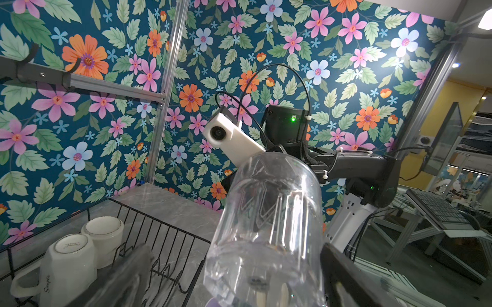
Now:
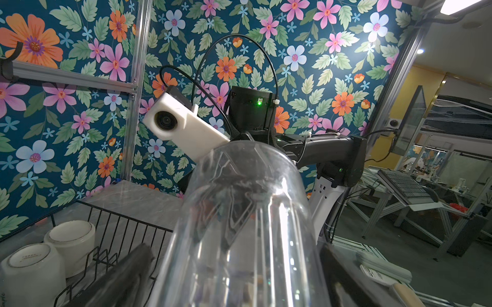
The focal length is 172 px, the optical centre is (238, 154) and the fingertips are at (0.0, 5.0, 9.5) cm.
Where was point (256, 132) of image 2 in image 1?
[289, 144]
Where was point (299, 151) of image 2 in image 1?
[330, 162]
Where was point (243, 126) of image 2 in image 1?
[278, 139]
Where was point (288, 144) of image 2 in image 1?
[319, 155]
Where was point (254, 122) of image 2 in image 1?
[288, 136]
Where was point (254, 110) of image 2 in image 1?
[288, 126]
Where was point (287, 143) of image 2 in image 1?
[318, 154]
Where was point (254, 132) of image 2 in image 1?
[288, 144]
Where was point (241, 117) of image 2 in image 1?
[276, 131]
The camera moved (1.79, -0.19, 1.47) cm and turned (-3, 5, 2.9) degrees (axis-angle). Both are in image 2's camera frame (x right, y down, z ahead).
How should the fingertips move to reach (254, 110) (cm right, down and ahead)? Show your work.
In image 1: (288, 126)
Lens distortion: small, but non-square pixels can throw off triangulation
Depth: about 24.8 cm
Right of the camera: about 2.3 cm
Down from the camera: about -6.0 cm
Offset = (right, down, depth) - fingertips = (2.3, -6.0, 24.8) - (0.0, 5.0, 9.5) = (2.3, -11.0, 15.3) cm
Between the fingers? no
